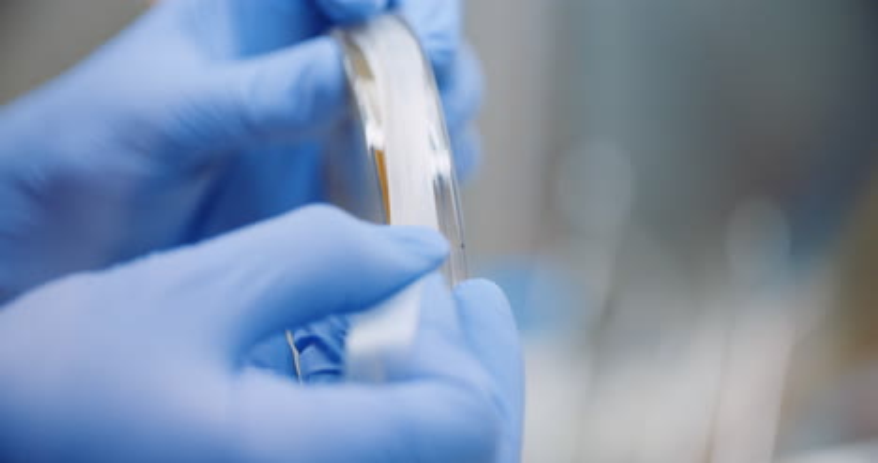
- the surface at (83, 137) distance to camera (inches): 11.3
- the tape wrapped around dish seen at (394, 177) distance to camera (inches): 10.0
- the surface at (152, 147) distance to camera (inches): 11.4
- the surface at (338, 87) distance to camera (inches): 11.6
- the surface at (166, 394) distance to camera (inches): 8.0
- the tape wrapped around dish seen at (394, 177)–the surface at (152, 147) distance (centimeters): 7.3
